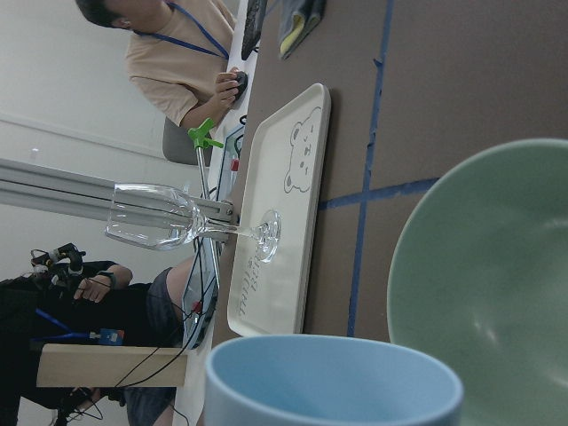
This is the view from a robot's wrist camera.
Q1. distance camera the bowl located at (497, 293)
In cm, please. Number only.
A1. 21.4

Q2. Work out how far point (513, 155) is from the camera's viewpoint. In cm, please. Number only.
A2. 18.5

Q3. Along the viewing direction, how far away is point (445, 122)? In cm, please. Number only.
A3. 27.6

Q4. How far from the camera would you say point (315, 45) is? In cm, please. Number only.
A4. 48.0

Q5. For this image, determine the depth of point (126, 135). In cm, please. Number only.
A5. 249.8

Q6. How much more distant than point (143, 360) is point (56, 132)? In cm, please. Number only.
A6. 115.4

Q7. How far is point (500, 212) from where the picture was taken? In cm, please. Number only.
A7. 21.2

